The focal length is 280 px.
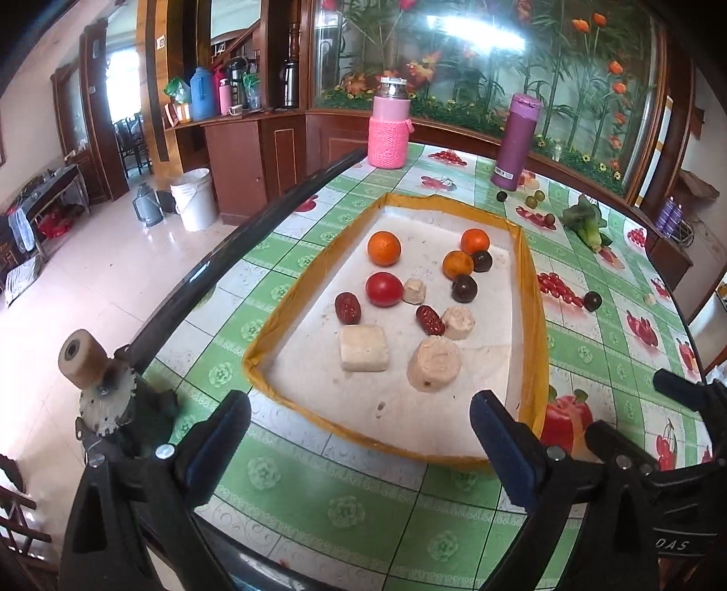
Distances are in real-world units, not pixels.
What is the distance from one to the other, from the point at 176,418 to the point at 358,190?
0.389 m

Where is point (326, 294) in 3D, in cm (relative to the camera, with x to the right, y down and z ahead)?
(-2.9, -1.7, 25.2)

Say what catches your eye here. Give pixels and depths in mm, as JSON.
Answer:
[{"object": "red tomato", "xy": [385, 288], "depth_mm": 231}, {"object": "pink knitted flask", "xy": [389, 132], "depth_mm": 425}, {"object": "purple bottle", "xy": [515, 140], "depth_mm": 411}, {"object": "white tray", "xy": [291, 314], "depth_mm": 211}]

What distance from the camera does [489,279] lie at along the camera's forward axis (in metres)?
0.283

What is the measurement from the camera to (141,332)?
0.207m

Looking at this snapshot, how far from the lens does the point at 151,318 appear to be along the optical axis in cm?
22.1

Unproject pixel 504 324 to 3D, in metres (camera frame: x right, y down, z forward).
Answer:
(0.138, 0.011, 0.240)

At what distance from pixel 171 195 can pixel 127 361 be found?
7.431 ft

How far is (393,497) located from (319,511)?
0.047m

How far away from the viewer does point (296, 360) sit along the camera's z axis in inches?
8.03

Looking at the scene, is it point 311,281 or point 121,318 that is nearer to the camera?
point 311,281

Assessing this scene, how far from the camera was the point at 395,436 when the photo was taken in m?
0.170

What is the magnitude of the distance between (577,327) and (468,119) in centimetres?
123.4

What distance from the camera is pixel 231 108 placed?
108.2cm

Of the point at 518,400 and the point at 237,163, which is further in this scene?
the point at 237,163

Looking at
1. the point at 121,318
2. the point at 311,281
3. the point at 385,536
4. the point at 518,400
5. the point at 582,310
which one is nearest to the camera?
the point at 385,536

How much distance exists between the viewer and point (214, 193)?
1.565 m

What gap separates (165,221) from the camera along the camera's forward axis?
1749 mm
